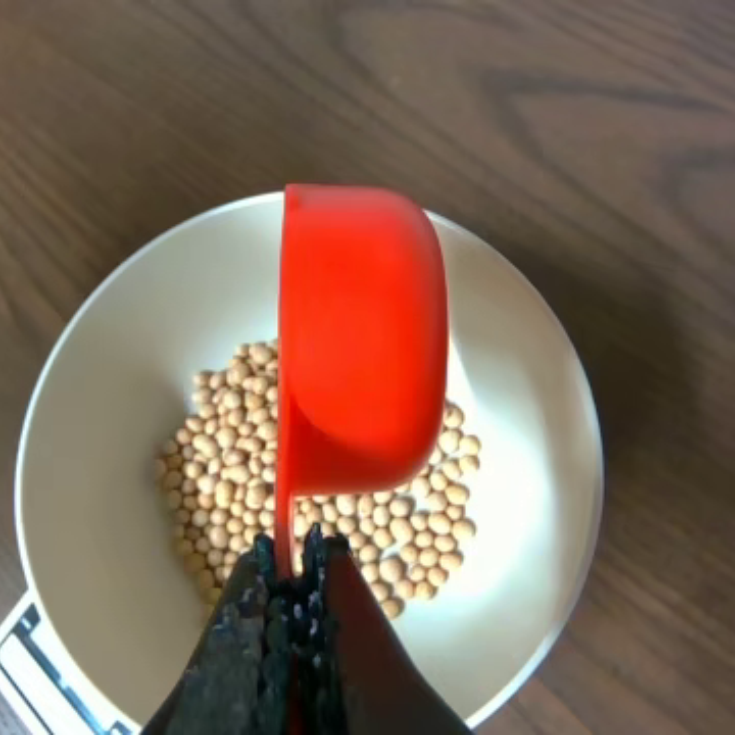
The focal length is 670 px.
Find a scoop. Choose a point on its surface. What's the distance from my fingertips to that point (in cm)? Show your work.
Where the fingertips would meet: pixel (274, 607), depth ≈ 9.5 cm
Scoop: pixel (360, 299), depth ≈ 9.7 cm
Ahead = object depth − fingertip depth = 9.7 − 9.5 = 0.2 cm
Right of the fingertips ≈ 1.3 cm
Down from the fingertips ≈ -4.4 cm
Distance = √(ahead² + right² + down²) = √(0.2² + 1.3² + (-4.4)²) = 4.6 cm
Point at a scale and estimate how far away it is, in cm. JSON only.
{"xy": [29, 666], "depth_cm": 26.9}
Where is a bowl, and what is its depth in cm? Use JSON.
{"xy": [184, 303], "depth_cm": 24.1}
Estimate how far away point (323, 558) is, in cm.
8.4
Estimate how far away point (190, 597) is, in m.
0.235
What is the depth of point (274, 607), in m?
0.081
